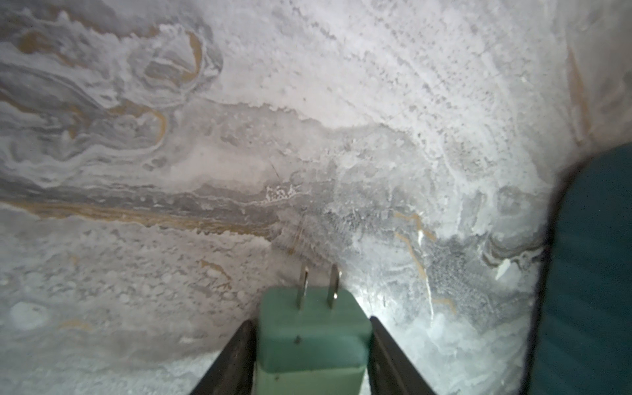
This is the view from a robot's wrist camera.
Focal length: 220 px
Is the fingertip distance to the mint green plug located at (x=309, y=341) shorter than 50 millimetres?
Yep
